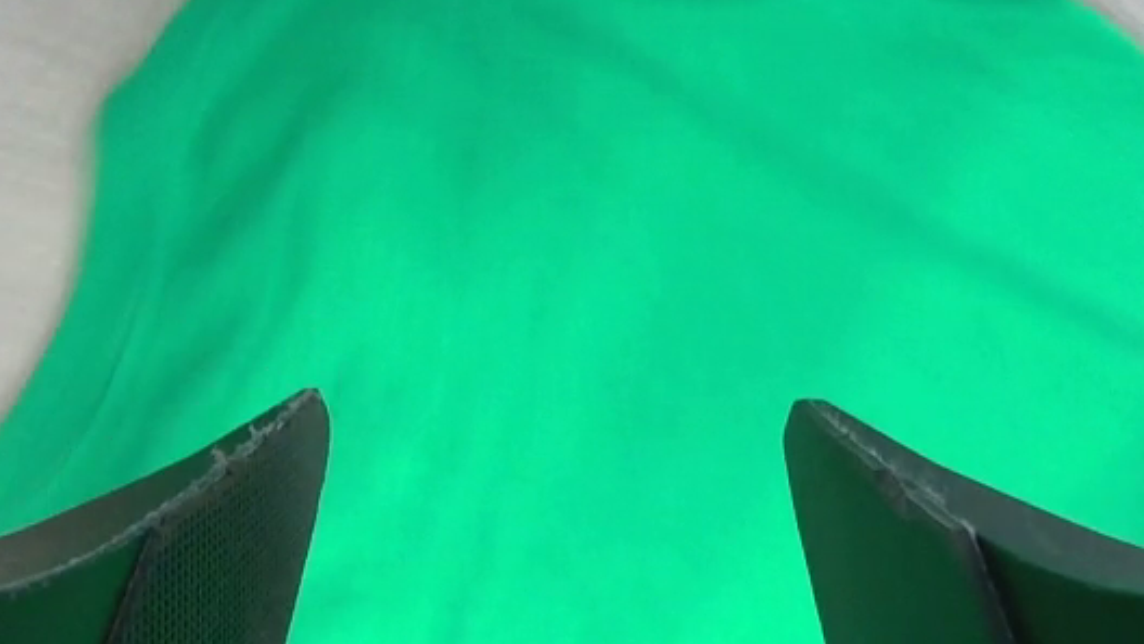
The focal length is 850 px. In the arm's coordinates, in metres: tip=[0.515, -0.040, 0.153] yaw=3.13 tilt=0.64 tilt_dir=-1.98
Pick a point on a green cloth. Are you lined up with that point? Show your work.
Green cloth: at (620, 118)
Going straight down, the gripper lands at: (446, 240)
Error right in the picture ≈ 0.059 m
Error up in the picture ≈ 0.039 m
Picture right, in the arm's axes = (cos(yaw), sin(yaw)) = (cos(3.13), sin(3.13)) = (-1.000, 0.012)
Picture up, in the arm's axes = (-sin(yaw), cos(yaw)) = (-0.012, -1.000)
Move = error right × picture right + error up × picture up = 0.059 × (-1.000, 0.012) + 0.039 × (-0.012, -1.000) = (-0.059, -0.038) m
Target = tip + move = (0.515, -0.040) + (-0.059, -0.038) = (0.456, -0.078) m
Length of the move = √((-0.059)² + (-0.038)²) = 0.070 m
Lined up (within 0.02 m)? 0.070 ≥ 0.02, so no
